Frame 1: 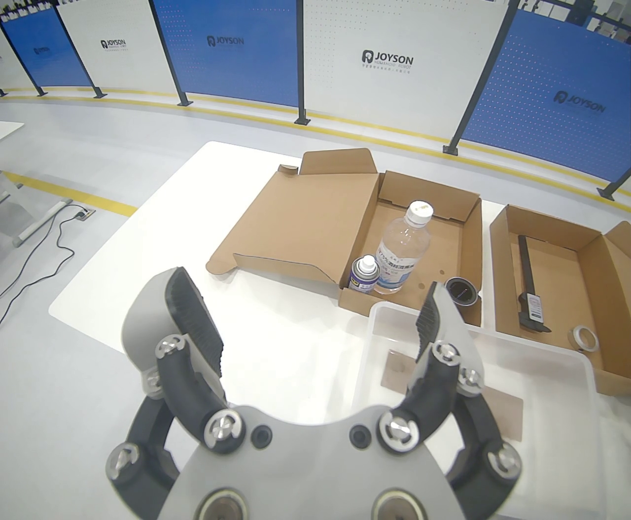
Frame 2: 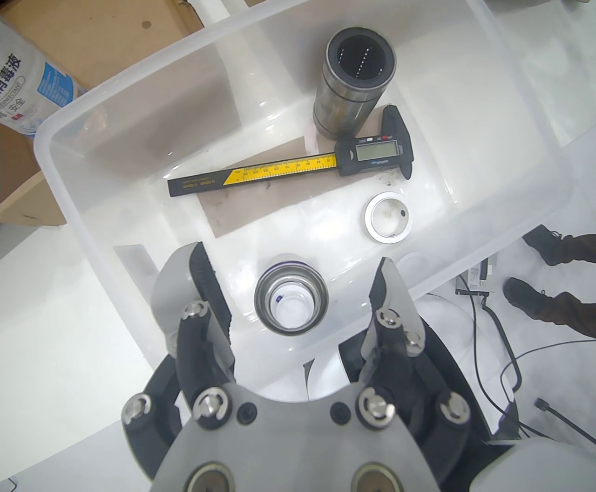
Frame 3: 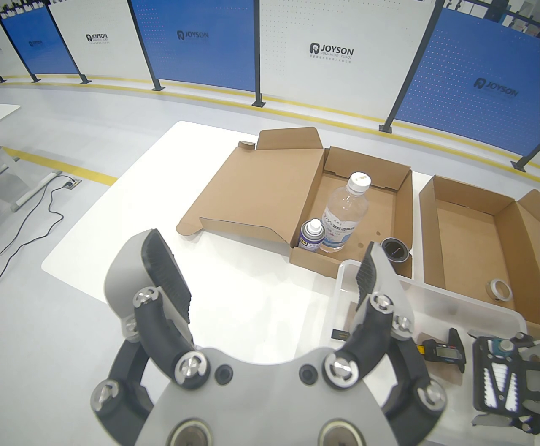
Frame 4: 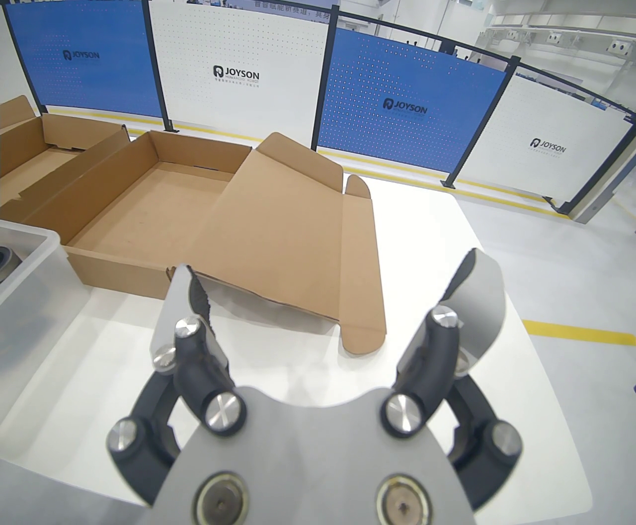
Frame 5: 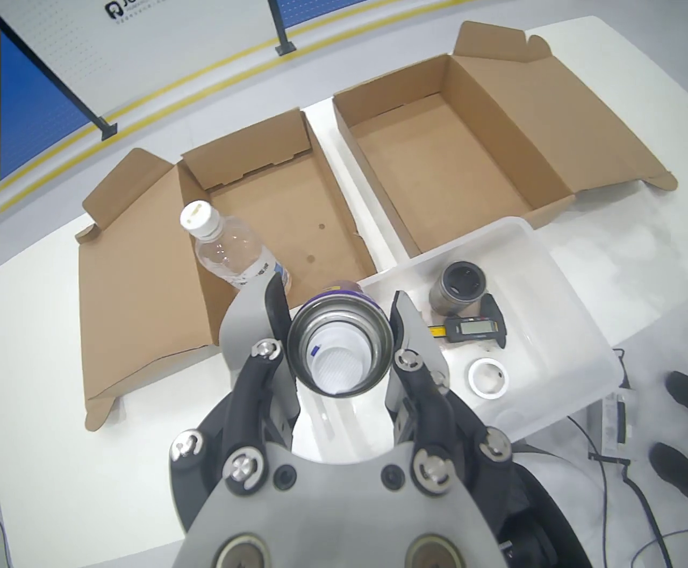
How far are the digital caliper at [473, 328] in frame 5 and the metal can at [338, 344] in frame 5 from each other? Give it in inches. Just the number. 11.0
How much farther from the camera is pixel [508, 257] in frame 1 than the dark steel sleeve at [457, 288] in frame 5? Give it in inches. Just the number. 3.8
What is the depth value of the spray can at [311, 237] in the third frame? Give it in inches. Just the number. 13.5
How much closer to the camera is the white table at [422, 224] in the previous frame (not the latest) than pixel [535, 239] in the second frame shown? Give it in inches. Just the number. 17.5
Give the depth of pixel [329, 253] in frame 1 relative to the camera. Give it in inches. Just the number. 16.1
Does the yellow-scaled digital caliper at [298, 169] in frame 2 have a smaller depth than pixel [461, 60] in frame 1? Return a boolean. true
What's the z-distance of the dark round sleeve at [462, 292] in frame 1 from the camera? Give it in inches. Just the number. 14.3
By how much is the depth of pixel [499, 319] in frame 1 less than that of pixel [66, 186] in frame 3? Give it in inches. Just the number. 49.1
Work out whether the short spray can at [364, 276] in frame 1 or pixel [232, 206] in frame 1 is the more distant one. pixel [232, 206] in frame 1
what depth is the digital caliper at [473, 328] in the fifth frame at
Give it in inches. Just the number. 12.7
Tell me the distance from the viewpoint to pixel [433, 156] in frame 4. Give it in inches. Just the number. 91.2
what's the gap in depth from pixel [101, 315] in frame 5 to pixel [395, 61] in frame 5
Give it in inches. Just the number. 48.6
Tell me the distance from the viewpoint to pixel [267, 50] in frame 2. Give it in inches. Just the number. 5.5
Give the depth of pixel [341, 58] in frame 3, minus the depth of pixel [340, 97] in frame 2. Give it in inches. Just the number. 65.1
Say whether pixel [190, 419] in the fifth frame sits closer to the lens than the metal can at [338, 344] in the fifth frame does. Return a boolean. false
